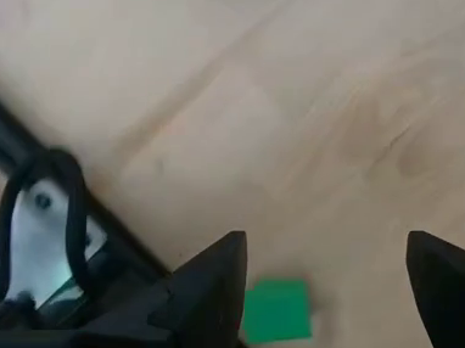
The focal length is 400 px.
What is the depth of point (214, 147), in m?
0.225
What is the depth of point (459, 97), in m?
0.211
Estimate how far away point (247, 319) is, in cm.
22.6
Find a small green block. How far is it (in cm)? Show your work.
Pixel: (276, 312)
Edge pixels: (274, 279), (278, 341)
Apparent span = √((278 - 274)² + (341 - 279)²) = 62 px
Real span ≈ 3.5 cm
Distance = focal length × real span / apparent span = 400 × 3.5 / 62 = 22.6 cm
